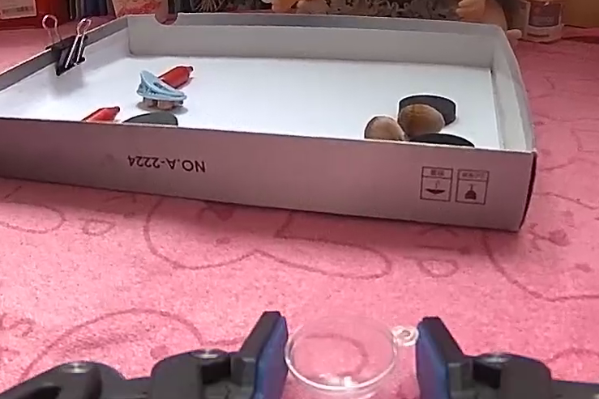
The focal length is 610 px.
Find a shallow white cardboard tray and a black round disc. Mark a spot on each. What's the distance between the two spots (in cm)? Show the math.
Shallow white cardboard tray: pixel (284, 92), depth: about 38.0 cm
Black round disc: pixel (446, 107), depth: about 34.7 cm
Gap across the image: about 9.9 cm
Depth gap = 38.0 - 34.7 = 3.3 cm
Distance = sqrt(gap across the image^2 + depth gap^2) = sqrt(9.9^2 + 3.3^2) = 10.4 cm
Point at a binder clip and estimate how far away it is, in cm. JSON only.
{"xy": [67, 48], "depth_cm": 38.2}
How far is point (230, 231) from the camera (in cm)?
24.0
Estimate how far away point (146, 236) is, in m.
0.234
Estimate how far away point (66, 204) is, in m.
0.255
